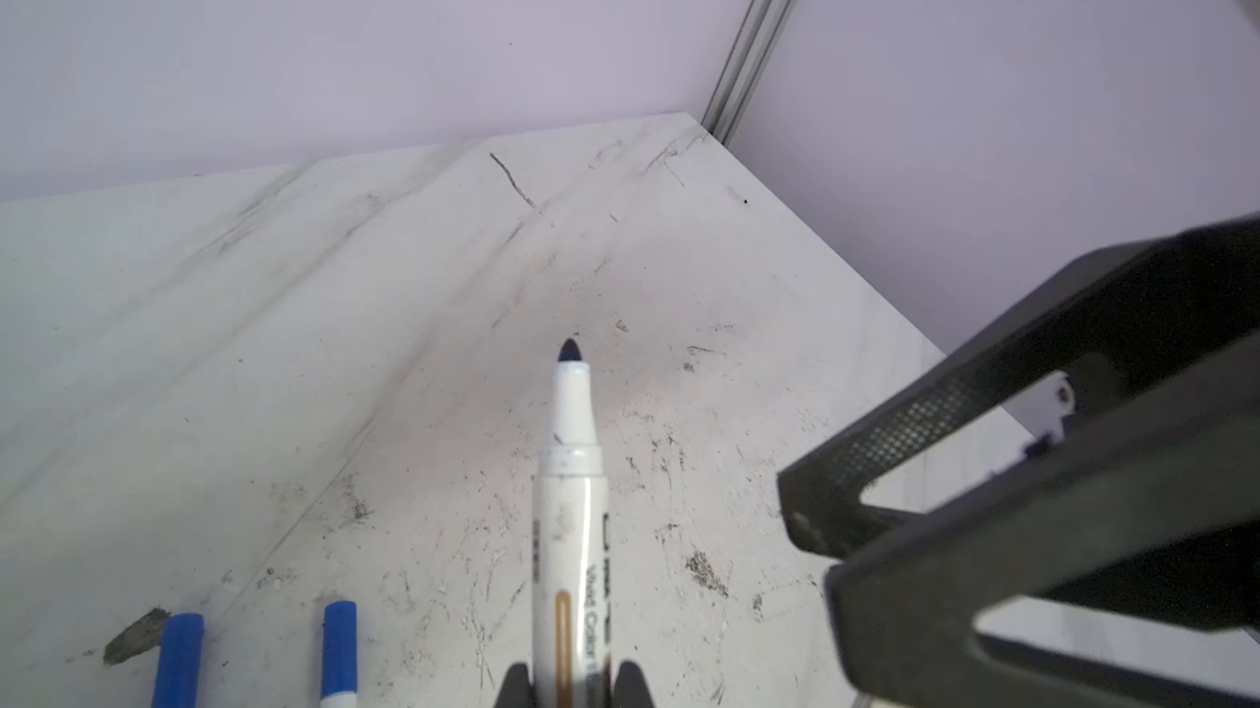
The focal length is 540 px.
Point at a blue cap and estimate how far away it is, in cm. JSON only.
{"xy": [186, 625], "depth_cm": 21.5}
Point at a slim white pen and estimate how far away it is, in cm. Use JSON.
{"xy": [572, 588], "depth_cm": 8.8}
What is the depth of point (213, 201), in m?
0.353
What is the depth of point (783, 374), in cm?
41.2
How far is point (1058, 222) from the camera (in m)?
0.450
